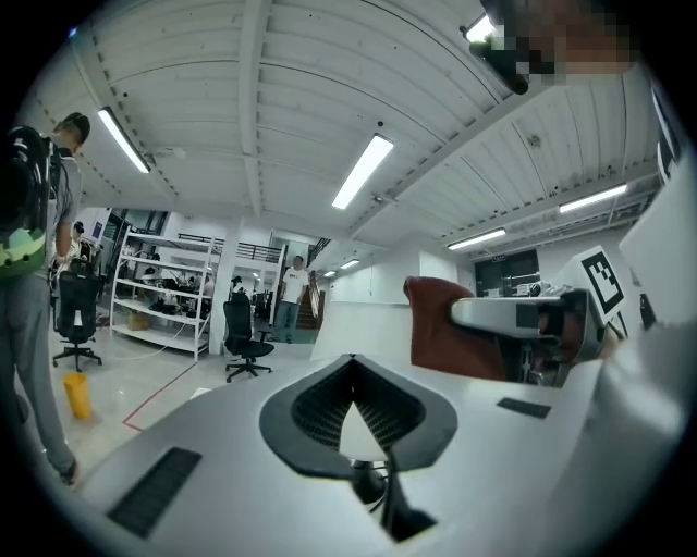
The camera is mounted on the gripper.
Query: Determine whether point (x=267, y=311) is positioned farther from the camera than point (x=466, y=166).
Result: yes
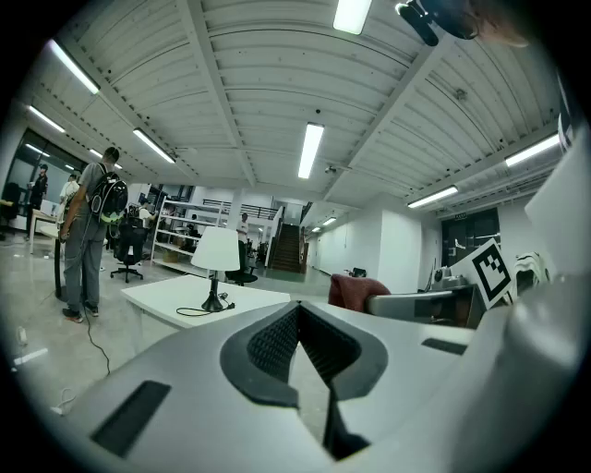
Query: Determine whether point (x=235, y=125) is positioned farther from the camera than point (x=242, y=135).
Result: no
